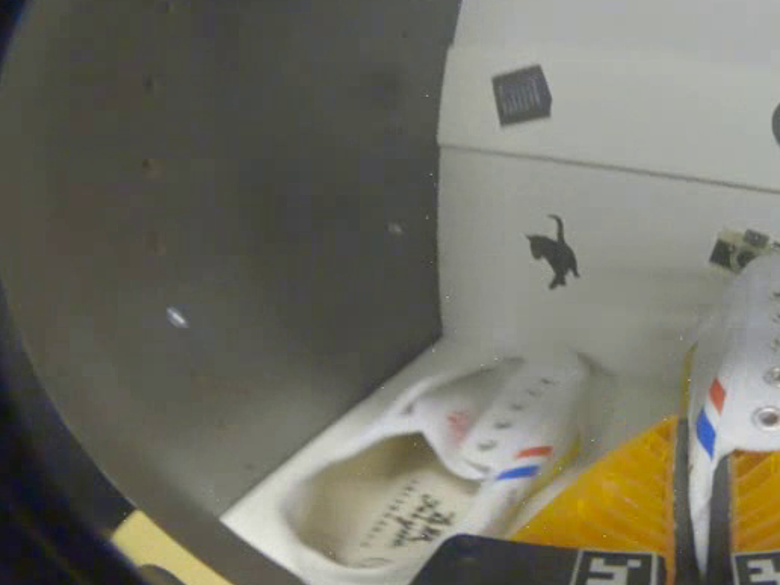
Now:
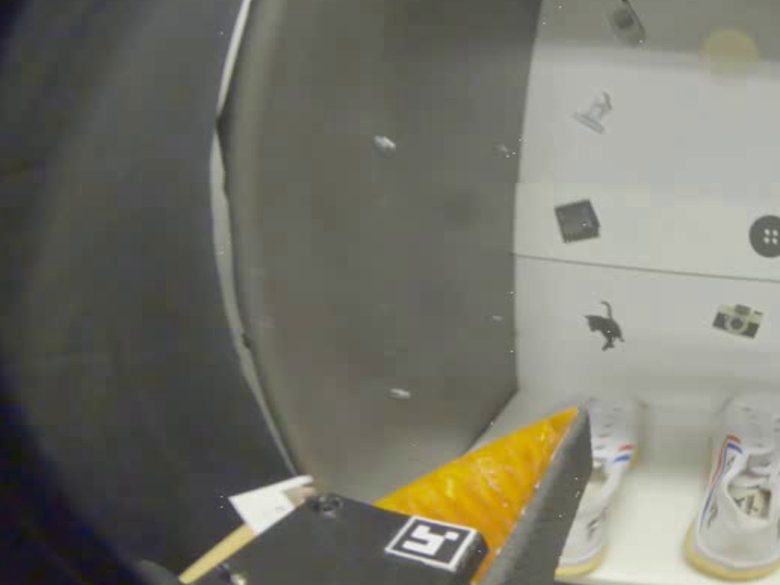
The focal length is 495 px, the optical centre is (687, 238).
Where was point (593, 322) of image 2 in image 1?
[537, 245]
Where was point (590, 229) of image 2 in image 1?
[539, 106]
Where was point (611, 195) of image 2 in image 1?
[573, 60]
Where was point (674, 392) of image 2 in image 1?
[650, 356]
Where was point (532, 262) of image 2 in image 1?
[461, 155]
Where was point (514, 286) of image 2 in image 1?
[438, 192]
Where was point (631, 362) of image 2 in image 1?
[589, 306]
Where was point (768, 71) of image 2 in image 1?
out of view
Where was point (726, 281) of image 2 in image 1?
[735, 193]
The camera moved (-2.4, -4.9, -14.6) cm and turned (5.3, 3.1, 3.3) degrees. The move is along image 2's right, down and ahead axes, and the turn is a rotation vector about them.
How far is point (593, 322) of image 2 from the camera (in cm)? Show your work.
Match in image 1: (537, 245)
Lens distortion: too large to triangulate
Estimated depth ≈ 44.8 cm
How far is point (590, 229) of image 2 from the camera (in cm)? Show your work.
Match in image 1: (539, 106)
Lens distortion: too large to triangulate
Estimated depth ≈ 43.6 cm
